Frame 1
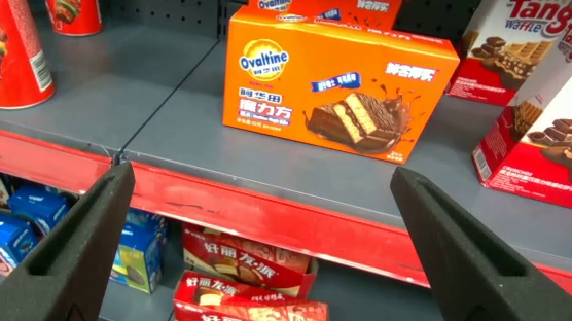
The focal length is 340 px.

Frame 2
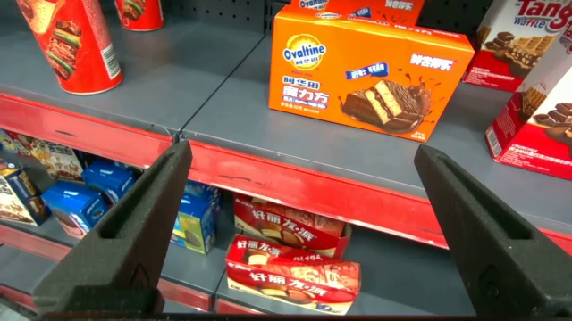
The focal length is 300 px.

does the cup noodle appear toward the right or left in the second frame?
Right
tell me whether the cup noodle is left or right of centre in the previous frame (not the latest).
Right
